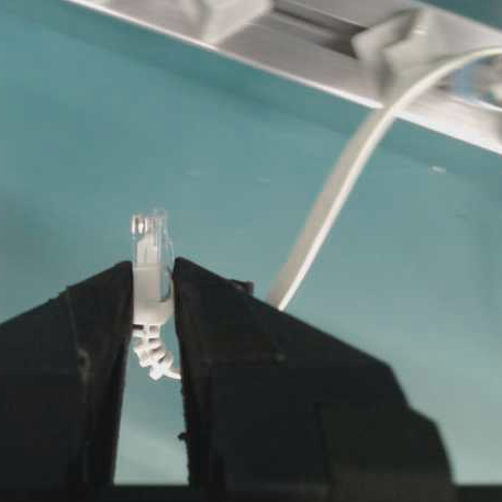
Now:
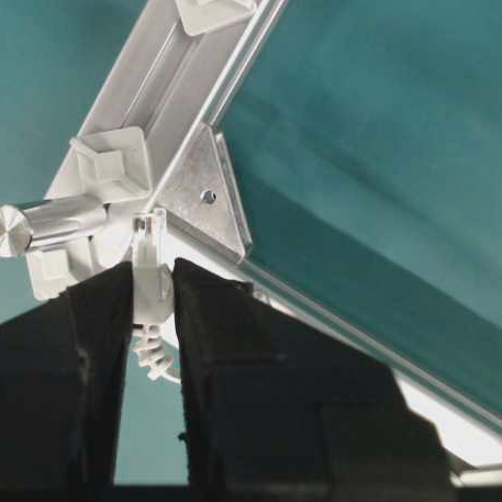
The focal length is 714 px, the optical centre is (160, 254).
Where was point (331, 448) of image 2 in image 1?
on the gripper
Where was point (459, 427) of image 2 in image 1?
out of view
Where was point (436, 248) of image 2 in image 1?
out of view
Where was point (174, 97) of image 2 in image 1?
out of view
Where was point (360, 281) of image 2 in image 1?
out of view
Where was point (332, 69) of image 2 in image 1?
out of view
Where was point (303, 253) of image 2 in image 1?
out of view
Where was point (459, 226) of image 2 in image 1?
out of view
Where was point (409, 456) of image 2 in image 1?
on the gripper
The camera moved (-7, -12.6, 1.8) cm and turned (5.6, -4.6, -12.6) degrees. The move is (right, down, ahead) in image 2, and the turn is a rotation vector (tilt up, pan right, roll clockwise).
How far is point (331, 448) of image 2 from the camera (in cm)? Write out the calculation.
In image 1: it moves with the camera, so can't triangulate
Depth by eye ~ 7.2 cm
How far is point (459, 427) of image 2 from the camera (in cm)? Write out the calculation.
In image 1: out of view, so can't triangulate
Depth by eye ~ 18.5 cm
